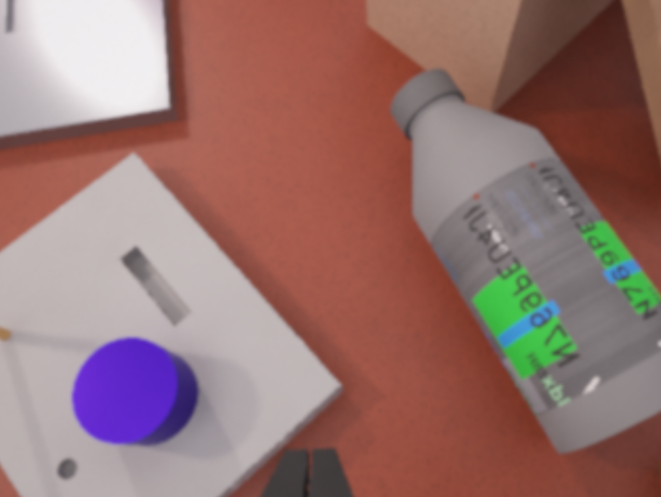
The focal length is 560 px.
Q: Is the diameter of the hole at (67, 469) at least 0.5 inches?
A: No.
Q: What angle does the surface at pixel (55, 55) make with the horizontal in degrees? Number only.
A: 0
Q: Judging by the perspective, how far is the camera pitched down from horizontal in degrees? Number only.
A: 68
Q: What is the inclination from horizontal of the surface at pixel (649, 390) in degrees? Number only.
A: 7
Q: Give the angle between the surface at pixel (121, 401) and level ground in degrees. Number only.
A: 0
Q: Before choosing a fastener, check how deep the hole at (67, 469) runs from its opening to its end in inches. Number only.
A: 0.2
